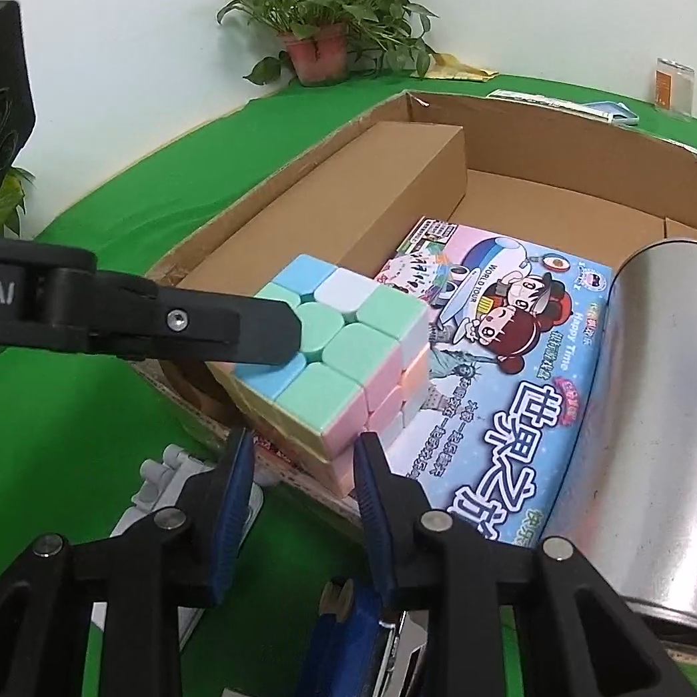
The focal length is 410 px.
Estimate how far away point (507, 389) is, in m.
0.159
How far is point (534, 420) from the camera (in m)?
0.146
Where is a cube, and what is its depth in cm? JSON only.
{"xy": [400, 315], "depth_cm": 13.1}
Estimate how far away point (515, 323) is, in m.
0.181
